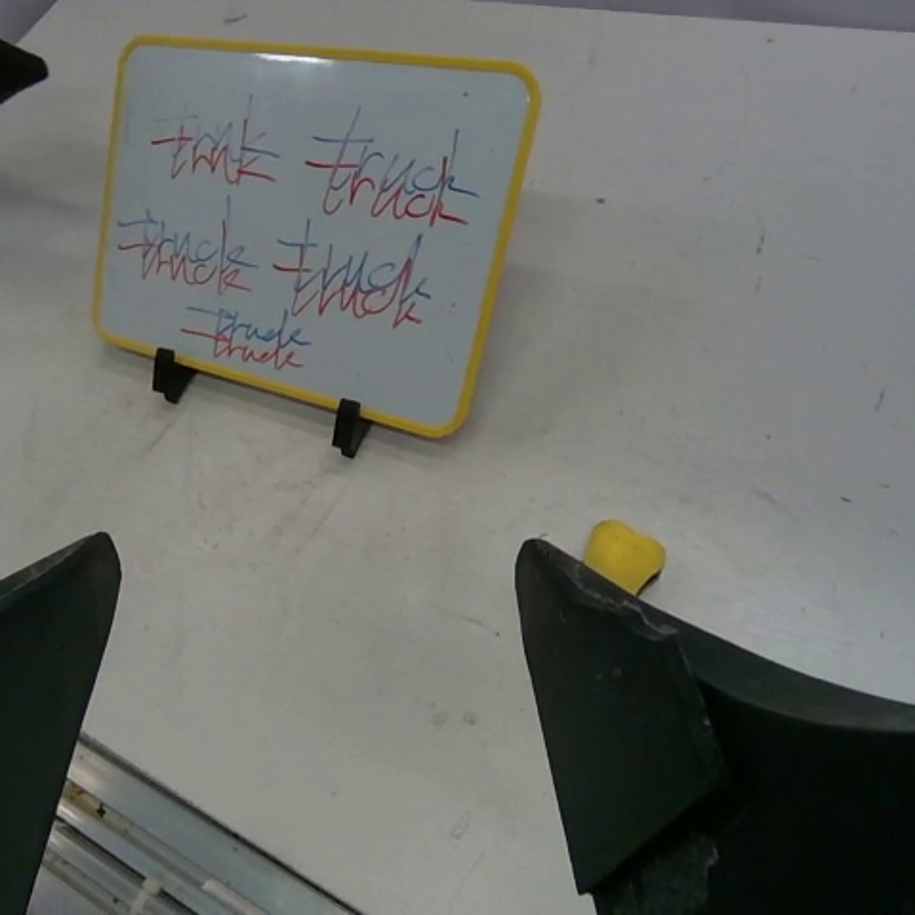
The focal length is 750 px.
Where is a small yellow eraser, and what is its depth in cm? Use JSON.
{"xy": [624, 553], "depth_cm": 39.7}
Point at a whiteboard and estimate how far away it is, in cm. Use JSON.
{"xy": [311, 201], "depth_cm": 46.3}
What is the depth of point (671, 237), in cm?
50.9
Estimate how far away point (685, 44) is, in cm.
59.5
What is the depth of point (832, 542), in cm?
39.2
